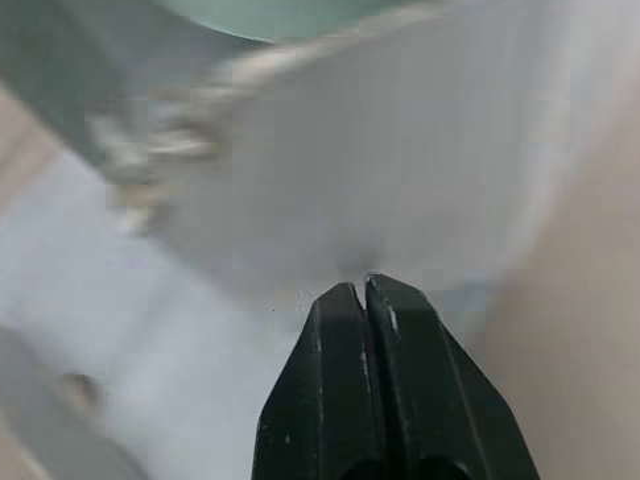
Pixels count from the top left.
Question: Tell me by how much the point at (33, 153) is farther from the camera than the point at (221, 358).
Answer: 2.4 inches.

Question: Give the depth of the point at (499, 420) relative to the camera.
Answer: 2.5 inches.

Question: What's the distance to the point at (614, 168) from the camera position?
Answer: 4.9 inches.

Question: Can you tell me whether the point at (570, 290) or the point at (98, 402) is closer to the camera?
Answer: The point at (570, 290).

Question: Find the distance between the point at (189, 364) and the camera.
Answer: 5.2 inches.

